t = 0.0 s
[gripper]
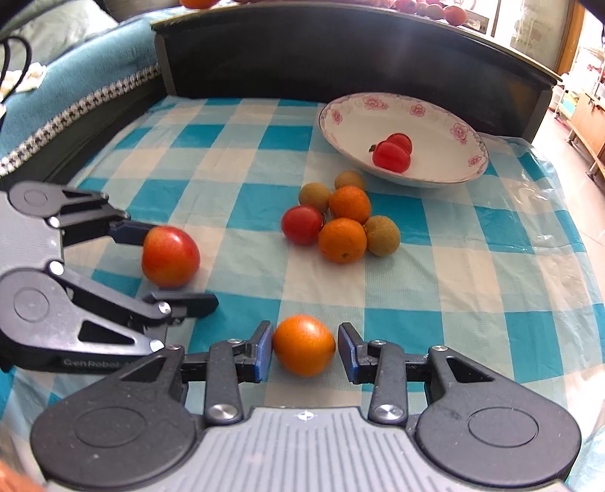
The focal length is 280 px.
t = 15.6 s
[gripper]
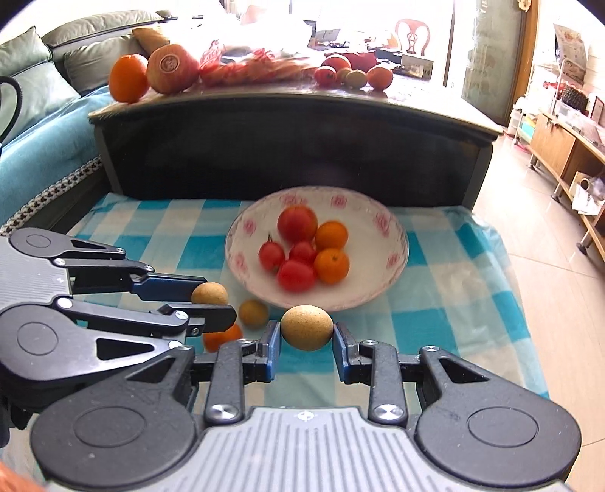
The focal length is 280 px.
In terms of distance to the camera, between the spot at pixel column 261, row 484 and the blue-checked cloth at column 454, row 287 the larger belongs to the blue-checked cloth at column 454, row 287.
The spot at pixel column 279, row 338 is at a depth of 0.13 meters.
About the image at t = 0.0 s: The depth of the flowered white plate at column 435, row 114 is 0.29 meters.
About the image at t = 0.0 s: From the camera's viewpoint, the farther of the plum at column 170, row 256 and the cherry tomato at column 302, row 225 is the cherry tomato.
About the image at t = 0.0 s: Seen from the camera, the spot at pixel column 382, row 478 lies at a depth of 0.04 meters.
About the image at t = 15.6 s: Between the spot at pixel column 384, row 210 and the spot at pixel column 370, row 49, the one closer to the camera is the spot at pixel column 384, row 210.
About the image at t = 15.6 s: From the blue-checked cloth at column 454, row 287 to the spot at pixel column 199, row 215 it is 0.33 meters.
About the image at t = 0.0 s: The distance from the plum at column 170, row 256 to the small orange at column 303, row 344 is 0.10 meters.
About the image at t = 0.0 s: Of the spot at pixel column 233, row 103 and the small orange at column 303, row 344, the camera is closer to the small orange at column 303, row 344.
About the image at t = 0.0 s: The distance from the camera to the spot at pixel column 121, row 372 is 0.06 meters.
